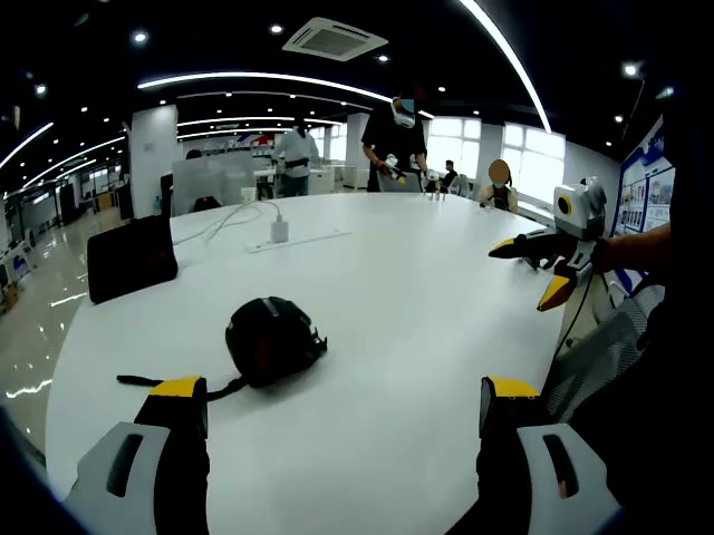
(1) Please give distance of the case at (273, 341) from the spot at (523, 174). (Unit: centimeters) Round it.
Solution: ~579 cm
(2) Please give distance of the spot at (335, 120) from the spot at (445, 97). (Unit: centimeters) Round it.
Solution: ~311 cm
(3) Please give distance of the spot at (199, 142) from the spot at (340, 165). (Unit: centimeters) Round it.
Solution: ~422 cm
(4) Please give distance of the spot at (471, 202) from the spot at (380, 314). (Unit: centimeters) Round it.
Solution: ~178 cm
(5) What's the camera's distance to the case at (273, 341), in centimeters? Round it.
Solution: ~19 cm
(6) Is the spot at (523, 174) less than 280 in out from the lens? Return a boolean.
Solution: true
